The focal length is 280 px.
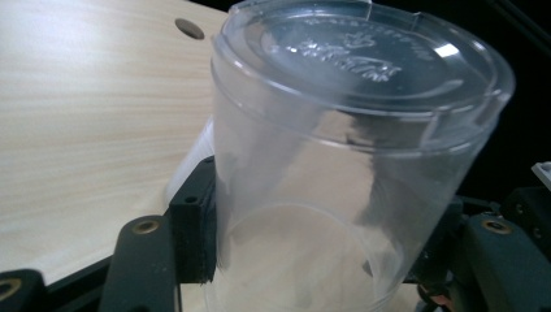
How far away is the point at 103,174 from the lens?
0.226 metres

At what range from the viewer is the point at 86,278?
0.059 meters

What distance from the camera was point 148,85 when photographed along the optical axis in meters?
0.317

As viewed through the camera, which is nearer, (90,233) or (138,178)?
(90,233)

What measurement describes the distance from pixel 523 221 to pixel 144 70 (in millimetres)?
381

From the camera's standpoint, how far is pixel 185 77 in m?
0.364

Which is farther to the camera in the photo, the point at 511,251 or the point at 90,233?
the point at 90,233

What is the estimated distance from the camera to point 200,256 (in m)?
0.073

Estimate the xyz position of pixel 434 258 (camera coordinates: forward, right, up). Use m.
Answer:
(0.075, 0.043, -0.027)

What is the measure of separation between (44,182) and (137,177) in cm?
6.3

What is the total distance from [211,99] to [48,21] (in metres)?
0.181

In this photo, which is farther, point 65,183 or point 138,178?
point 138,178

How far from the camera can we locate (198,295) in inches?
7.48

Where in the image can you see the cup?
[351,150]

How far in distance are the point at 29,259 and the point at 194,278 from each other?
0.162 metres

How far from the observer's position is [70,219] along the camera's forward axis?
194 millimetres

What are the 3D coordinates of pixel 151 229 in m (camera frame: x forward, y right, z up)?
(0.067, -0.029, -0.018)

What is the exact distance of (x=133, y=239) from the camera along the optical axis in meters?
0.062
